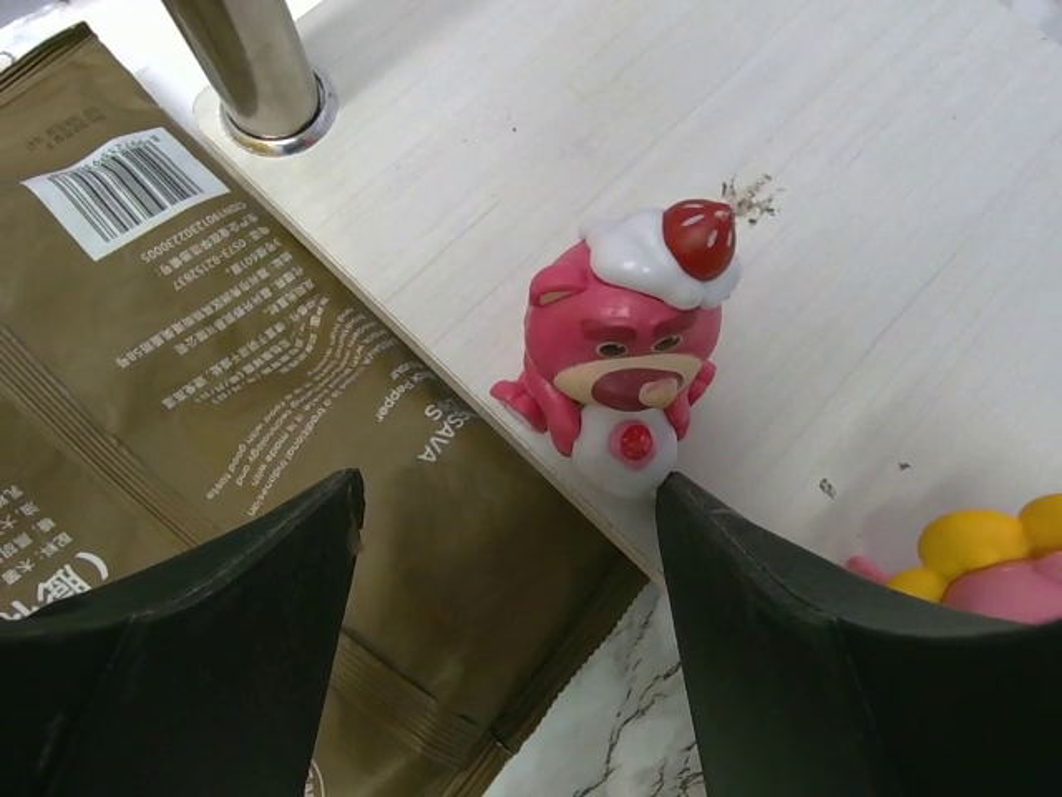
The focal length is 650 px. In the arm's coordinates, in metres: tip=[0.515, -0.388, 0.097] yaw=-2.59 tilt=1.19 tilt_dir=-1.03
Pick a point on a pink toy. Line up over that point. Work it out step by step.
Pink toy: pixel (624, 316)
Spot straight below the gripper: (508, 508)
Gap right in the picture ≈ 0.019 m
Gap up in the picture ≈ 0.018 m
Picture right, in the arm's axes = (cos(yaw), sin(yaw)) = (cos(-2.59), sin(-2.59)) = (-0.852, -0.524)
Picture up, in the arm's axes = (-sin(yaw), cos(yaw)) = (0.524, -0.852)
Move = gap right × picture right + gap up × picture up = 0.019 × (-0.852, -0.524) + 0.018 × (0.524, -0.852) = (-0.007, -0.025) m
New position = tip + move = (0.515, -0.388) + (-0.007, -0.025) = (0.508, -0.413) m
Distance to move = √((-0.007)² + (-0.025)²) = 0.026 m
Lined up to begin with (within 0.02 m)? 0.026 ≥ 0.02, so no
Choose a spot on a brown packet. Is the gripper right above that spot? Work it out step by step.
Brown packet: pixel (193, 372)
Spot straight below the gripper: (508, 508)
Gap right in the picture ≈ -0.097 m
Gap up in the picture ≈ 0.042 m
Picture right, in the arm's axes = (cos(yaw), sin(yaw)) = (cos(-2.59), sin(-2.59)) = (-0.852, -0.524)
Picture up, in the arm's axes = (-sin(yaw), cos(yaw)) = (0.524, -0.852)
Move = gap right × picture right + gap up × picture up = -0.097 × (-0.852, -0.524) + 0.042 × (0.524, -0.852) = (0.105, 0.015) m
New position = tip + move = (0.515, -0.388) + (0.105, 0.015) = (0.620, -0.373) m
Distance to move = √(0.105² + 0.015²) = 0.106 m
Lined up (within 0.02 m)? 0.106 ≥ 0.02, so no
